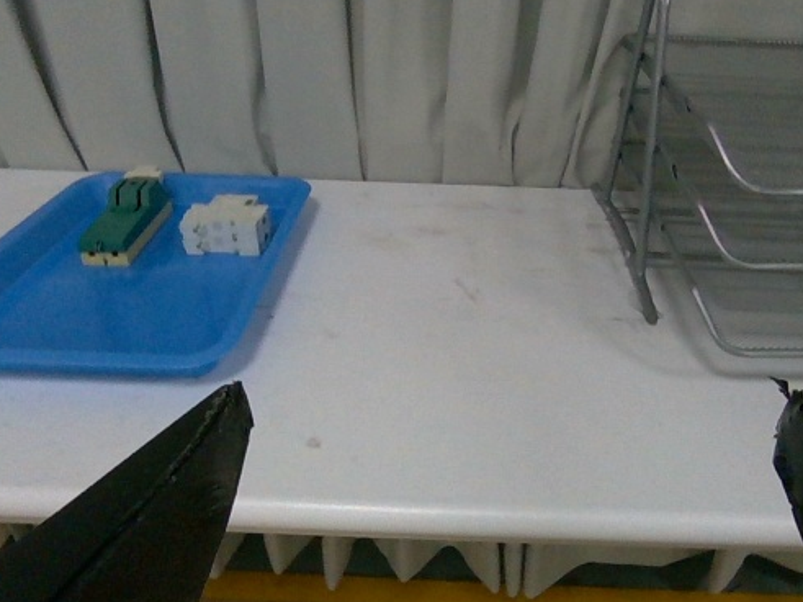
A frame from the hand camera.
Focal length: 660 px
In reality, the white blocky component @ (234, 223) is 8 centimeters wide.
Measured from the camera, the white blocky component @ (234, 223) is 63 centimeters away.
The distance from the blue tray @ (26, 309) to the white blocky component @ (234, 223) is 19 centimeters.
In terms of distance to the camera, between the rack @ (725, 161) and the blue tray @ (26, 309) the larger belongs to the blue tray.
